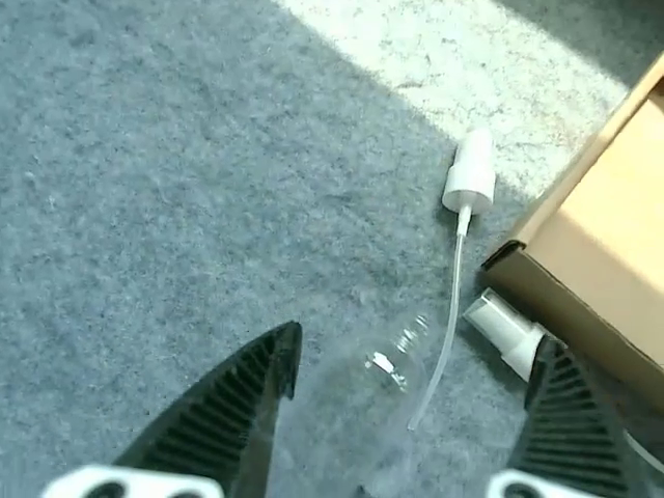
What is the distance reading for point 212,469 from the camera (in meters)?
0.081

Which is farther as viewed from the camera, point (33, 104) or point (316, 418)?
point (33, 104)

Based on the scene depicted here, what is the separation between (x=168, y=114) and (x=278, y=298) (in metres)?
0.114

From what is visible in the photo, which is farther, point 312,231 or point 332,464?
point 312,231

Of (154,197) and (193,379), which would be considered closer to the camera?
(193,379)

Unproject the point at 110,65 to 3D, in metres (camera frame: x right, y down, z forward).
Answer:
(-0.125, -0.099, 0.252)

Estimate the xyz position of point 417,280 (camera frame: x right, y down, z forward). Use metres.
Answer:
(0.034, 0.014, 0.218)

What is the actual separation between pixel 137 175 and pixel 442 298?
16.0 cm

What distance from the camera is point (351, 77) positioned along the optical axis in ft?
0.826

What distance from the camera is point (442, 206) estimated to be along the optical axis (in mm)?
230

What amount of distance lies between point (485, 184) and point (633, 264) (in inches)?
3.24

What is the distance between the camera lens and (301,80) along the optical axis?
0.251m

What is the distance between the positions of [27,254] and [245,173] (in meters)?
0.108

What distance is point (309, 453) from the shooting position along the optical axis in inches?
7.68

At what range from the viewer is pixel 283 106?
0.246 metres

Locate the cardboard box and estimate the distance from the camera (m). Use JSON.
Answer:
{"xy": [612, 222], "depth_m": 0.228}

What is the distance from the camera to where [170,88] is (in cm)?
24.8

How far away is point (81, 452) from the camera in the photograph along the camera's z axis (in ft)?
0.636
